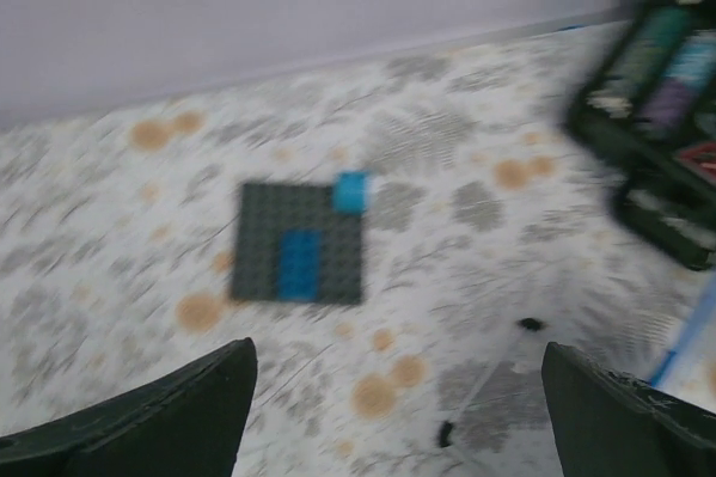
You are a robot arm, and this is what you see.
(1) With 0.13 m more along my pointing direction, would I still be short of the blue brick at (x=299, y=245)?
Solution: Yes
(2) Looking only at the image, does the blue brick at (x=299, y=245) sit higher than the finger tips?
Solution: Yes
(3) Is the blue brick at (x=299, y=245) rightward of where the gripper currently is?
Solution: No
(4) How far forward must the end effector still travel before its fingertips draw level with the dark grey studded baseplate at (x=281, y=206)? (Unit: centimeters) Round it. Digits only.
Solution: 32
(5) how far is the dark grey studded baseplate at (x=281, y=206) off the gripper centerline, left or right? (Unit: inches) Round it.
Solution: left: 5
